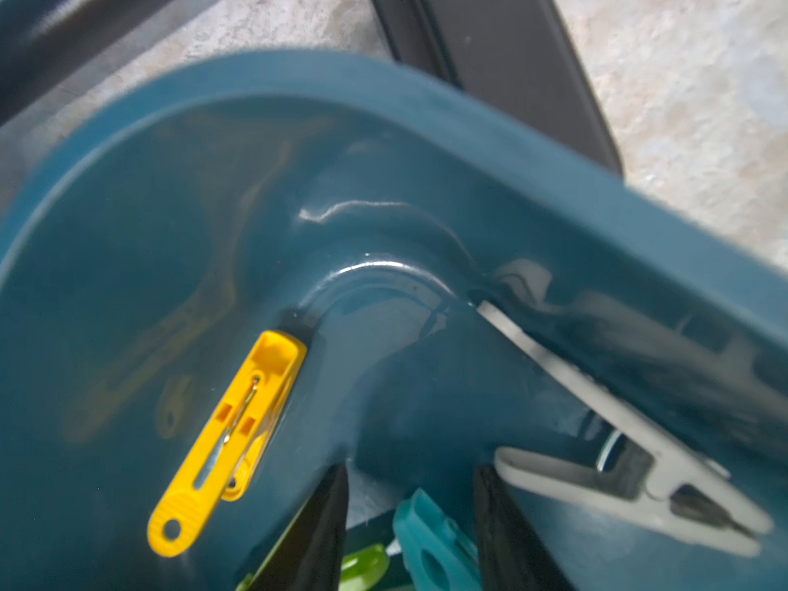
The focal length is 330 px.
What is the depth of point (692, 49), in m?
0.092
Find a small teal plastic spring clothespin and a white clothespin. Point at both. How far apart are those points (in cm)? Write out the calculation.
Small teal plastic spring clothespin: at (441, 559), depth ≈ 8.9 cm
White clothespin: at (684, 501), depth ≈ 7.8 cm
Offset in the image plane ≈ 6.1 cm
Depth offset = 8.9 - 7.8 = 1.1 cm
Distance = √(offset in the image plane² + depth offset²) = √(6.1² + 1.1²) = 6.2 cm
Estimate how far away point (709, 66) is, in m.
0.092
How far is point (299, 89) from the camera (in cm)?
3.9
